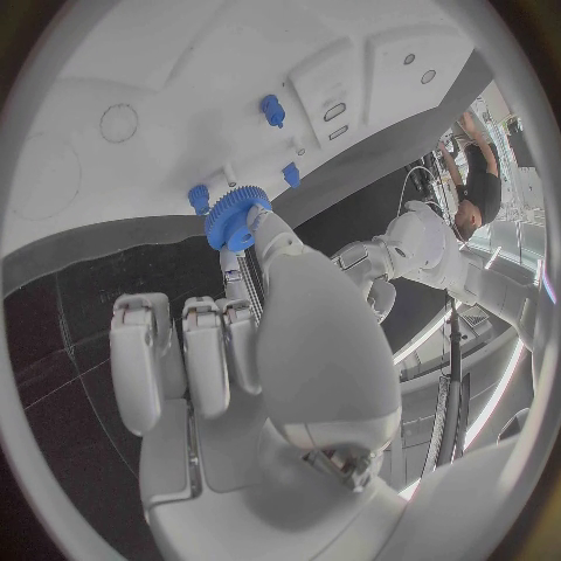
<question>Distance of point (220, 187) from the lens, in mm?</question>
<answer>169 mm.</answer>
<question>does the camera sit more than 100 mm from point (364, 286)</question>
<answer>Yes.</answer>
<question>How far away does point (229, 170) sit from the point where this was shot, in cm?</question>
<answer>14.1 cm.</answer>
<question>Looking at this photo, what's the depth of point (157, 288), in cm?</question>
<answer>53.7 cm.</answer>
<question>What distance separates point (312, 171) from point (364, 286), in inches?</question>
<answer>6.9 in.</answer>
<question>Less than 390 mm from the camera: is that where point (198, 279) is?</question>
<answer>No.</answer>
